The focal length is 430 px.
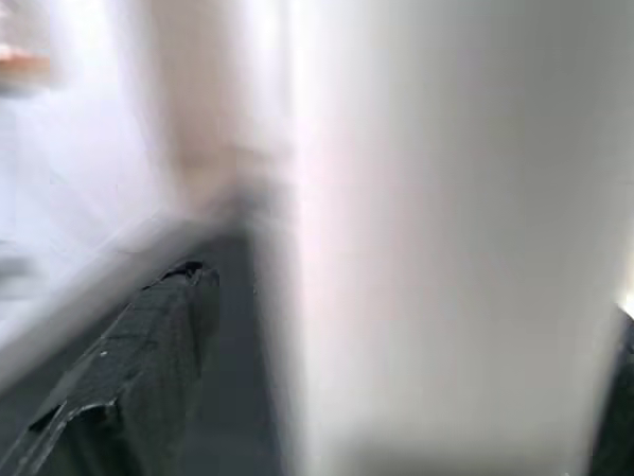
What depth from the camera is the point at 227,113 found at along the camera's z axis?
0.833 m

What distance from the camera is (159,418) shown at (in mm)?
68

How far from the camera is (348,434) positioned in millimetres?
68

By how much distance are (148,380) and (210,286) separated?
0.115ft

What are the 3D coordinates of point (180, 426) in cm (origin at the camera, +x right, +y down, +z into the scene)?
(-2.4, 3.3, 7.6)

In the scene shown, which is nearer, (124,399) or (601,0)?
(601,0)

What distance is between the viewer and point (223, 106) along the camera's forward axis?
2.725 ft

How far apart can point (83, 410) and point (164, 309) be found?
0.023 meters

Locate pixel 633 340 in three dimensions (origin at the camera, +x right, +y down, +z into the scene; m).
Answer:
(0.050, 0.016, 0.067)

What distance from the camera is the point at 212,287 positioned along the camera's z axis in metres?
0.099

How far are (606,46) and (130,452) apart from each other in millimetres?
75

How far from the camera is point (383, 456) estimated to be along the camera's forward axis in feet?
0.211

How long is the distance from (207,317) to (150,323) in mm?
22

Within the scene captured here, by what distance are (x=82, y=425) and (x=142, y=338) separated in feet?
0.048

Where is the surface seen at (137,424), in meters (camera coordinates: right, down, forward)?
(-0.026, 0.027, 0.063)

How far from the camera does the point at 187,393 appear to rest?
78mm

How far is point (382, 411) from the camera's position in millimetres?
63

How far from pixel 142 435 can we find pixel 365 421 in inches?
1.30

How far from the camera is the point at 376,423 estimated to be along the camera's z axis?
6.4cm

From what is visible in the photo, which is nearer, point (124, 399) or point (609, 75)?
point (609, 75)
